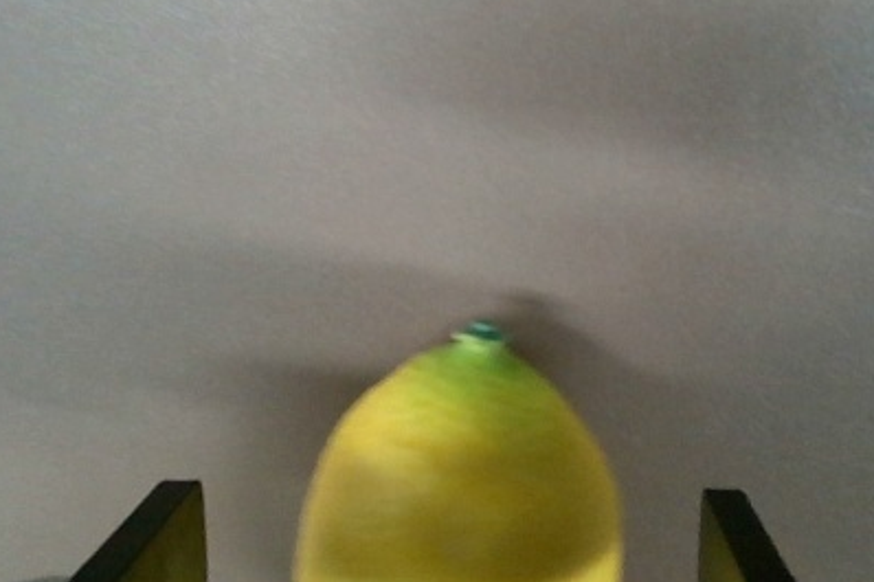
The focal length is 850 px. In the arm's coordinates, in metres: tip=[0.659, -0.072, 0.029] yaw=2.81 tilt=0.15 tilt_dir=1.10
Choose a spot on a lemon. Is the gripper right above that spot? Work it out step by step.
Lemon: pixel (457, 541)
Going straight down, the gripper lands at: (454, 531)
Error right in the picture ≈ 0.003 m
Error up in the picture ≈ 0.013 m
Picture right, in the arm's axes = (cos(yaw), sin(yaw)) = (cos(2.81), sin(2.81)) = (-0.946, 0.326)
Picture up, in the arm's axes = (-sin(yaw), cos(yaw)) = (-0.326, -0.946)
Move = error right × picture right + error up × picture up = 0.003 × (-0.946, 0.326) + 0.013 × (-0.326, -0.946) = (-0.007, -0.011) m
Goal = tip + move = (0.659, -0.072) + (-0.007, -0.011) = (0.652, -0.083) m
Distance to move = √((-0.007)² + (-0.011)²) = 0.013 m
Lined up (within 0.02 m)? 0.013 < 0.02, so yes
